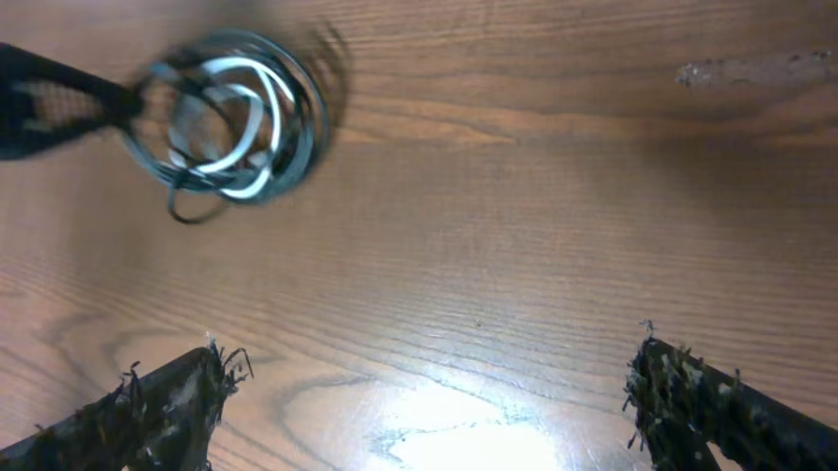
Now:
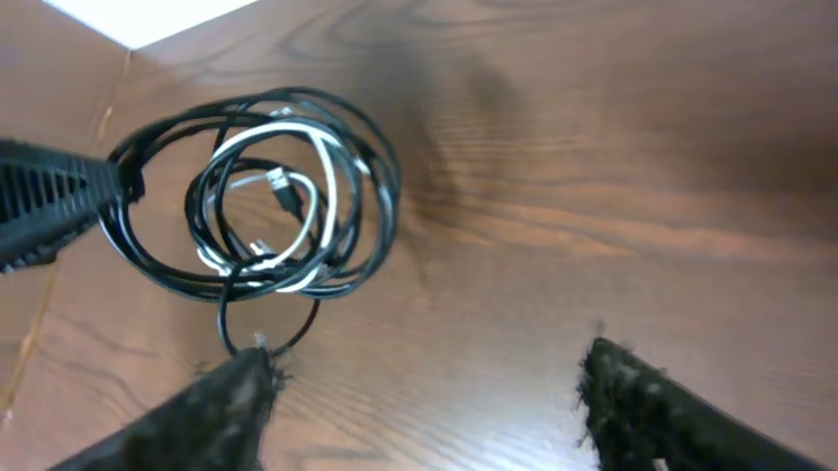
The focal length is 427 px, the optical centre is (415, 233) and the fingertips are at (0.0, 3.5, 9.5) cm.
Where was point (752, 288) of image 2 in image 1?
[608, 164]
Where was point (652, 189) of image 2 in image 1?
[528, 77]
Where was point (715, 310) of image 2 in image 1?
[578, 187]
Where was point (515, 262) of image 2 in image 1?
[401, 156]
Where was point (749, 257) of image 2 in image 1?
[608, 137]
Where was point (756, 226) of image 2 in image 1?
[614, 109]
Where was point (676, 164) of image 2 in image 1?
[550, 52]
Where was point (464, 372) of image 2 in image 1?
[355, 267]
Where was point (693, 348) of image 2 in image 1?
[558, 222]
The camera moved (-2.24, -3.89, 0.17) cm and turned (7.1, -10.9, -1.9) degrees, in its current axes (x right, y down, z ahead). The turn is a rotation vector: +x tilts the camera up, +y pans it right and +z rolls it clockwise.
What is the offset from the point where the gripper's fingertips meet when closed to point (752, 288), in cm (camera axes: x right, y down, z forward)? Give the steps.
Match in image 1: (608, 164)
Lens distortion: small
Corrected for the turn = (608, 164) rotated by (-7.1, 10.9, 1.9) degrees = (715, 221)
Parallax in y = 221 - 288 = -67 px
Pixels from centre = 221 - 233 = -12 px
Depth = (focal length * move down - pixels from centre * move ahead) / parallax = (427 * (-3.89) - (-12) * 0.17) / (-67) = (-1661.03 - (-2.04)) / (-67) = -1658.99 / (-67) = 24.8 cm
Right of the camera: about 19.9 cm
Down from the camera: about 3.2 cm
Offset = (right, down, depth) - fingertips = (19.9, 3.2, 24.8) - (0.0, 3.5, 9.5) = (19.9, -0.3, 15.3) cm
Between the fingers? no
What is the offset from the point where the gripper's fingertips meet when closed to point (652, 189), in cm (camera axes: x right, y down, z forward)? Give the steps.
Match in image 1: (528, 77)
Lens distortion: small
Corrected for the turn = (528, 77) rotated by (-7.1, 10.9, 1.9) degrees = (619, 131)
Parallax in y = 131 - 189 = -58 px
Pixels from centre = 131 - 233 = -102 px
Depth = (focal length * move down - pixels from centre * move ahead) / parallax = (427 * (-3.89) - (-102) * 0.17) / (-58) = (-1661.03 - (-17.34)) / (-58) = -1643.69 / (-58) = 28.3 cm
Right of the camera: about 15.9 cm
Down from the camera: about -3.0 cm
Offset = (right, down, depth) - fingertips = (15.9, -3.0, 28.3) - (0.0, 3.5, 9.5) = (15.9, -6.5, 18.8) cm
Between the fingers? no
